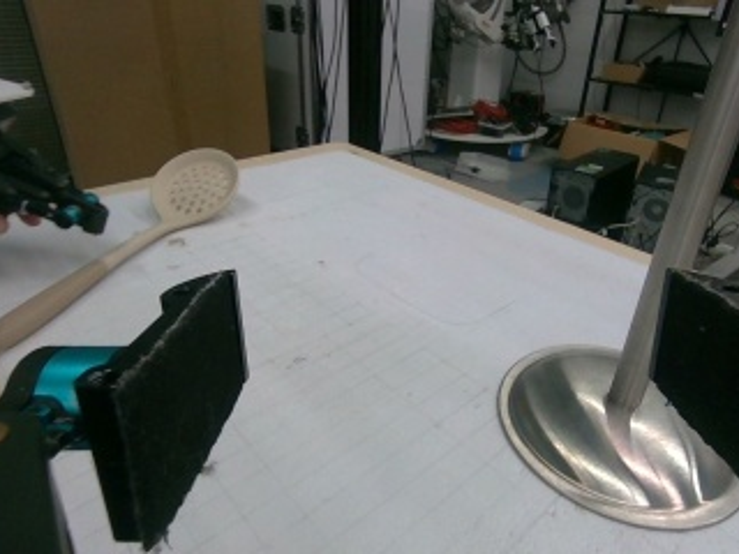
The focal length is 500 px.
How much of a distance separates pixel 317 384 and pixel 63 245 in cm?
33.7

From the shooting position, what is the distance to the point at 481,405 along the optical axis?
318 mm

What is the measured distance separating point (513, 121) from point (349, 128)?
6.254 feet

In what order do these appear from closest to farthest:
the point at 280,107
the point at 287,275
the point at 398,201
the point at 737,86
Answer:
the point at 737,86 < the point at 287,275 < the point at 398,201 < the point at 280,107

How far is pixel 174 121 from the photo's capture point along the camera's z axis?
200.0 cm

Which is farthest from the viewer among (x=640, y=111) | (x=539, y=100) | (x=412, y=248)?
(x=539, y=100)

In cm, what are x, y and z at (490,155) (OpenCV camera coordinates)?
(74.7, -74.2, 304.1)

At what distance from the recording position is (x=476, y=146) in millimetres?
3026

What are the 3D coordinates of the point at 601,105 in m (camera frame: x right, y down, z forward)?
(1.514, -1.120, 3.180)

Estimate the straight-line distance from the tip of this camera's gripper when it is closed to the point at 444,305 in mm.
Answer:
312

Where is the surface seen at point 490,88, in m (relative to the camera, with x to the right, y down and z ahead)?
(0.800, -1.236, 3.253)

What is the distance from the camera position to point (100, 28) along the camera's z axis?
5.791ft

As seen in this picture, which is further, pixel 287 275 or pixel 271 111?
pixel 271 111

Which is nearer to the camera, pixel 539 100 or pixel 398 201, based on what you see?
pixel 398 201

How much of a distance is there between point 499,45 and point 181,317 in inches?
137.22

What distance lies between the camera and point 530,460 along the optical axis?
0.903 ft

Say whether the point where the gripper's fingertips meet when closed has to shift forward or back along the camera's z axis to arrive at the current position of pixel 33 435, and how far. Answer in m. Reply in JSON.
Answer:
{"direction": "back", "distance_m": 0.057}

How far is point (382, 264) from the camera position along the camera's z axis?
48.1 centimetres

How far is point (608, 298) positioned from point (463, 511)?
25.8 cm

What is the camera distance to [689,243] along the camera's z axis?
0.232 meters

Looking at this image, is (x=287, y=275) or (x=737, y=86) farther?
(x=287, y=275)

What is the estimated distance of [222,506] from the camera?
256mm

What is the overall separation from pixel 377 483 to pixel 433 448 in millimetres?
40

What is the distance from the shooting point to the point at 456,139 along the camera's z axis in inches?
113.33

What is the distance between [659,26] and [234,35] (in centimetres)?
242.5

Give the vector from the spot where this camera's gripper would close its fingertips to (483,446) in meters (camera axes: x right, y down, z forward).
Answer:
(0.052, 0.092, 0.176)

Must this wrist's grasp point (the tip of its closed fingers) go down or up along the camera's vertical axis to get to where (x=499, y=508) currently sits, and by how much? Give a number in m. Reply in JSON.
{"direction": "down", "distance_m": 0.113}
